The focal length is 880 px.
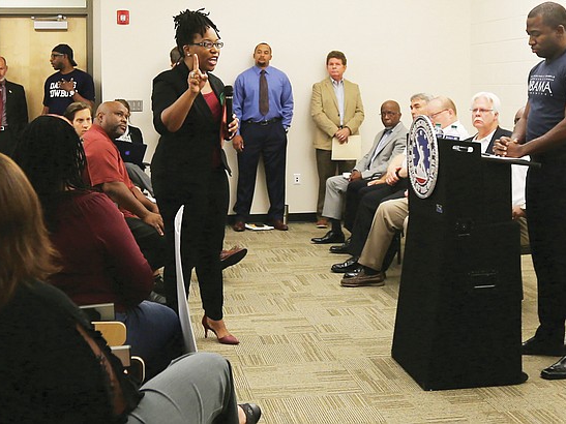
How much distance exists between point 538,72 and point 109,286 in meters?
2.27

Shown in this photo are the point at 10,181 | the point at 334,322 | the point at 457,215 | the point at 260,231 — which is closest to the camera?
the point at 10,181

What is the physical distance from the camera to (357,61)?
882 cm

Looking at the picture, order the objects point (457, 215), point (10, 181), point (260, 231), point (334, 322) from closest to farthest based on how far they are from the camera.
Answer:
1. point (10, 181)
2. point (457, 215)
3. point (334, 322)
4. point (260, 231)

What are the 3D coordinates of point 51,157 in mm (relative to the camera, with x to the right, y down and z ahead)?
(-674, -158, 2566)

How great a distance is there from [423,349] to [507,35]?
4.90m

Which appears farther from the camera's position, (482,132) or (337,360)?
(482,132)

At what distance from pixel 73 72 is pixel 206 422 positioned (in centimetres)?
710

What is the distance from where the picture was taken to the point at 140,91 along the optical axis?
8465 mm

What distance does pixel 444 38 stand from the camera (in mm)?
8955

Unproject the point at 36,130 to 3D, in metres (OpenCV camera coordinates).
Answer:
(-0.72, -0.24, 2.58)

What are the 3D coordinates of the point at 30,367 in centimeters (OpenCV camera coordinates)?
(-48, 29, 167)

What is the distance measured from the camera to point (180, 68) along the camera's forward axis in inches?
160

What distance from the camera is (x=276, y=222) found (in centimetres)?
846

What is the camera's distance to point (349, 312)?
5.17 metres

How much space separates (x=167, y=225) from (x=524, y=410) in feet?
5.88

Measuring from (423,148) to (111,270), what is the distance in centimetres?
163

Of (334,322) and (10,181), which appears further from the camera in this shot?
(334,322)

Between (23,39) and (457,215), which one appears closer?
(457,215)

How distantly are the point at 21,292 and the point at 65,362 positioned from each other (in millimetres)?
159

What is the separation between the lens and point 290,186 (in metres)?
8.84

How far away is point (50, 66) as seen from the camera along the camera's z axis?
365 inches

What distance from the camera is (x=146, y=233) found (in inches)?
194
